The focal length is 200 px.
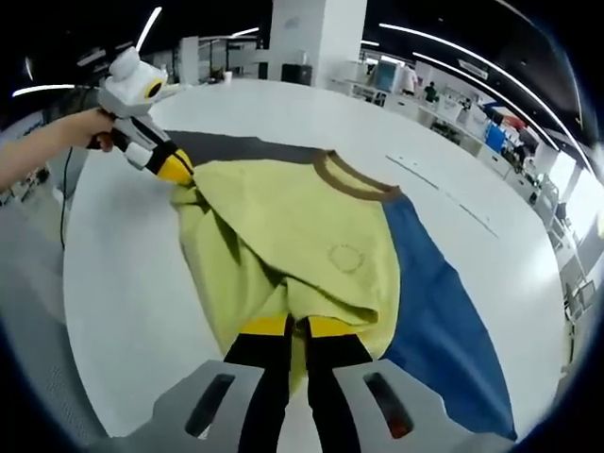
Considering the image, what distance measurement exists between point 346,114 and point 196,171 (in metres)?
0.511

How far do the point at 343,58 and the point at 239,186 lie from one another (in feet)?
10.278

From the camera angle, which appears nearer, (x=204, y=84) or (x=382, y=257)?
(x=382, y=257)

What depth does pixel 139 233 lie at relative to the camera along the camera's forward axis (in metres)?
0.176

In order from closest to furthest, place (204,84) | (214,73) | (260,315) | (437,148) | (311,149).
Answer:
(260,315) → (311,149) → (437,148) → (204,84) → (214,73)

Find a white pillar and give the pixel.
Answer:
[316,38]

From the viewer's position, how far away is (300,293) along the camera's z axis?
133 millimetres

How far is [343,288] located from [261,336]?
8.1 cm

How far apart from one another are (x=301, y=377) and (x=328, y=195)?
7.79 inches

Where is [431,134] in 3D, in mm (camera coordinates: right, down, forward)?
(530, -371, 605)

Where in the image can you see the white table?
(123, 283)

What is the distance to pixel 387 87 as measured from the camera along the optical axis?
1.605 m

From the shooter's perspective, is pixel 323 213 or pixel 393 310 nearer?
pixel 393 310

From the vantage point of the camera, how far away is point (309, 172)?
275 millimetres

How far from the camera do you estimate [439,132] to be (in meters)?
3.220

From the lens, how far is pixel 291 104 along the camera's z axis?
57.9 centimetres

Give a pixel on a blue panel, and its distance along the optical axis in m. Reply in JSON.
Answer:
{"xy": [434, 311], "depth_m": 0.142}

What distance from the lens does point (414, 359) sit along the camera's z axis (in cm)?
11.3

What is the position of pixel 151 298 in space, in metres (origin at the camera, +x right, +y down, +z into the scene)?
(-0.128, 0.062, 0.131)

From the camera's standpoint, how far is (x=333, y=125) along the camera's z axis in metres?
0.454

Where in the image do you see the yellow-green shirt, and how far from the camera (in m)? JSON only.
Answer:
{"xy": [283, 236], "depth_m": 0.183}
